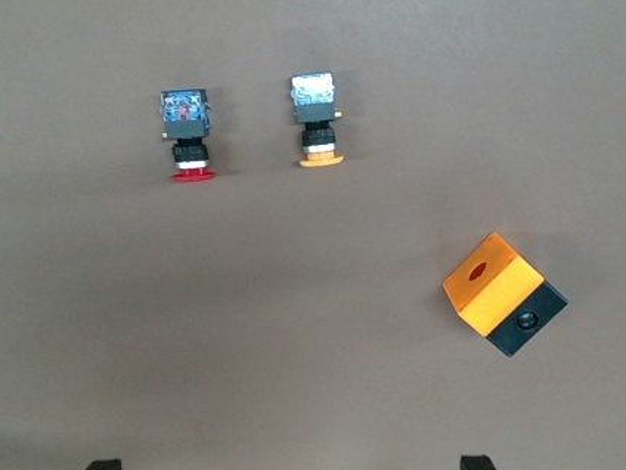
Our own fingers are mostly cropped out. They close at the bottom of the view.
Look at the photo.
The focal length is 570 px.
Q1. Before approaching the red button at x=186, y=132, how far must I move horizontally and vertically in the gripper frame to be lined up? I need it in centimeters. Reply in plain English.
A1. To center the red button at x=186, y=132 on the tool axis, the gripper moves 10.7 centimeters left and 12.9 centimeters up.

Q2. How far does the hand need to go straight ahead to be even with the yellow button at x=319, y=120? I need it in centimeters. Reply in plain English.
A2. Along where the gripper points, the separation between its tips and the yellow button at x=319, y=120 is 34.2 centimeters.

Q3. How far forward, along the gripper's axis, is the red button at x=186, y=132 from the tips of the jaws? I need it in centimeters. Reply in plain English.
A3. Moving straight along its axis, the tool tip reaches the level of the red button at x=186, y=132 after 33.6 centimeters.

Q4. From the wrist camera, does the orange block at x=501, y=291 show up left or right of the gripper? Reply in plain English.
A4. To center on the orange block at x=501, y=291, the arm must translate right.

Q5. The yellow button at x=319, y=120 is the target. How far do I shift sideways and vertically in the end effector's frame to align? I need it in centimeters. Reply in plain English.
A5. The alignment correction needed for the yellow button at x=319, y=120 in the gripper's frame is 0.5 centimeters right and 14.0 centimeters up.

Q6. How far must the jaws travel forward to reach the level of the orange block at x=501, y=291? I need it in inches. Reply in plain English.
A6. The along-axis distance from the fingertips to the orange block at x=501, y=291 works out to 12.5 inches.

